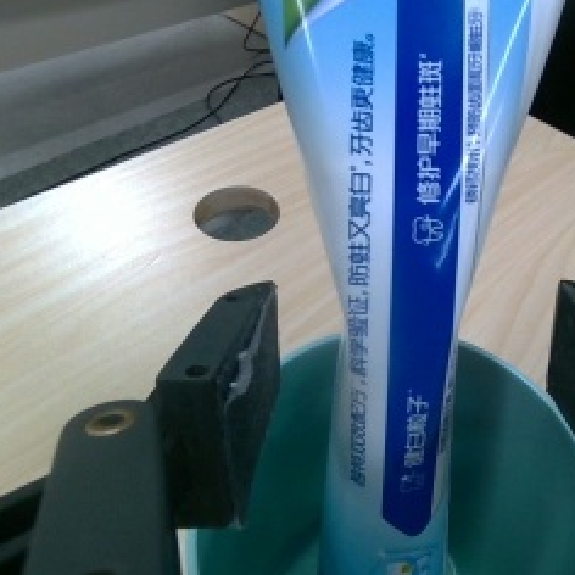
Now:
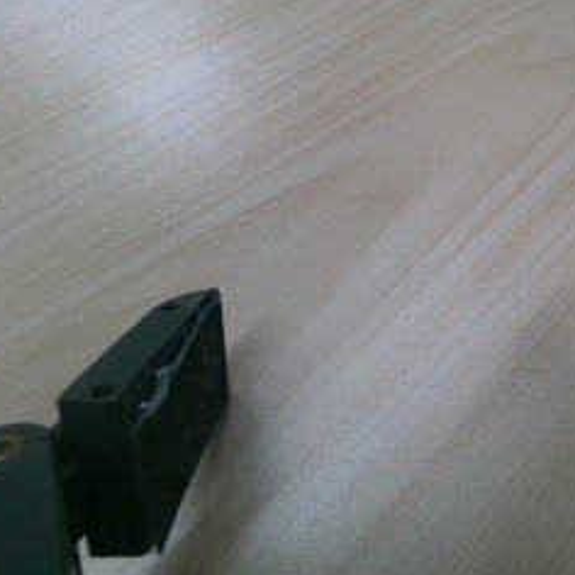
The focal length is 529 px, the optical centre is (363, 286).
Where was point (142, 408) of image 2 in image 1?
on the gripper
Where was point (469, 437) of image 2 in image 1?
out of view
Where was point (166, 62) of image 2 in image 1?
out of view
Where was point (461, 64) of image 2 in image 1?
out of view
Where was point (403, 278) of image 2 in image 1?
out of view
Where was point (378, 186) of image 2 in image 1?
out of view
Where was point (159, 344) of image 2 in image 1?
on the gripper
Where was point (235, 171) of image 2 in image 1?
out of view
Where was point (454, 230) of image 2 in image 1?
out of view
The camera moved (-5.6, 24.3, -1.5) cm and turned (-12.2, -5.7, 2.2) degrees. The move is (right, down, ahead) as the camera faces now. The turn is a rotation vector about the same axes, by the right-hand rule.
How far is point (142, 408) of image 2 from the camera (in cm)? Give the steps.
Same point in image 1: it moves with the camera, so can't triangulate
Depth ~ 6.5 cm
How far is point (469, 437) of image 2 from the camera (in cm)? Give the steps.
Same point in image 1: out of view, so can't triangulate
Depth ~ 10.0 cm
